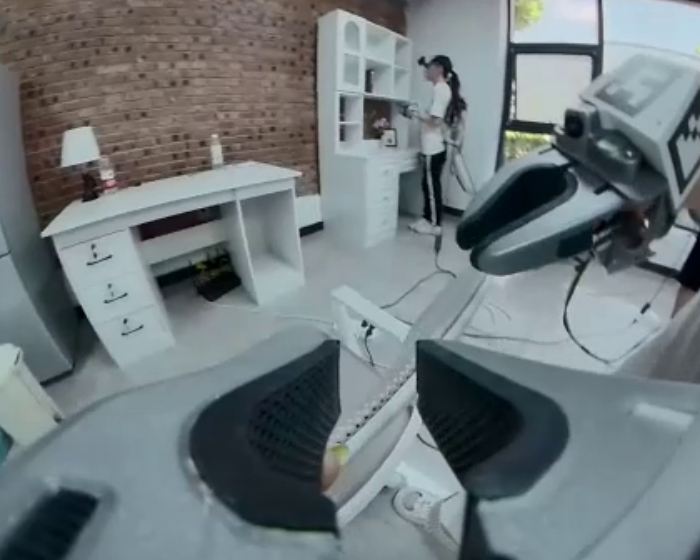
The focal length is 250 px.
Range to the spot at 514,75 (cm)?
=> Close to 165.4 cm.
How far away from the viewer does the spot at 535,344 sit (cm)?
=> Depth: 109.2 cm.
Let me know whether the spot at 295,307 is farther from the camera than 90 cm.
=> yes
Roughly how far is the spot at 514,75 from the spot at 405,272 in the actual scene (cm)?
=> About 231.8 cm apart.
